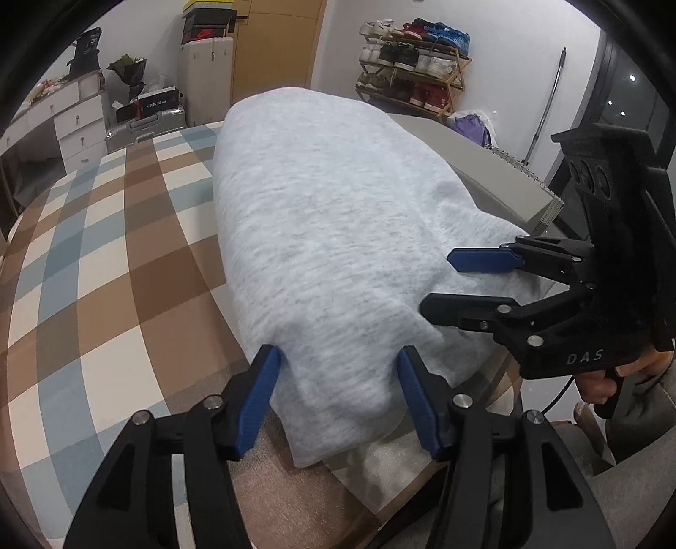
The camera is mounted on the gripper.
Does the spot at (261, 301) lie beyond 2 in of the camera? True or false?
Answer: true
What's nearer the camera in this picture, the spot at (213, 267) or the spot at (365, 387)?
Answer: spot at (365, 387)
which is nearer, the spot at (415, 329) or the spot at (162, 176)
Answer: spot at (415, 329)
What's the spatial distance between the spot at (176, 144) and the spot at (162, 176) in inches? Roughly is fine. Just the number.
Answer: 6
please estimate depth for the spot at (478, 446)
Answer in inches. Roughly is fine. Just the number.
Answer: 2
